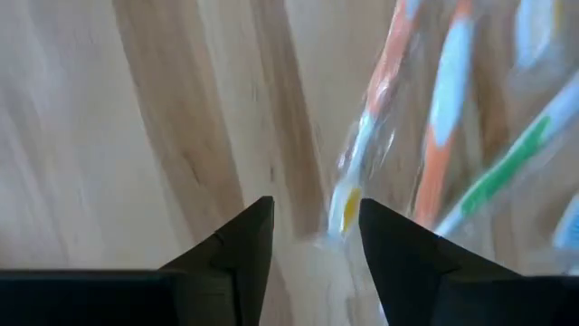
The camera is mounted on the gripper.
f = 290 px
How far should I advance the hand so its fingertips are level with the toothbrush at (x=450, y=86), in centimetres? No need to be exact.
Around 6 cm.
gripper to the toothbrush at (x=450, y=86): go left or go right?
Right.
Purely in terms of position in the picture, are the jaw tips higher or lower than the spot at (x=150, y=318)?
Higher.
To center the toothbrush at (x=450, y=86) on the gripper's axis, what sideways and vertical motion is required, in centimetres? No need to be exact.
Right 7 cm and up 4 cm.
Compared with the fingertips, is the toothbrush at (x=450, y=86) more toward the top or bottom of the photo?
Top.
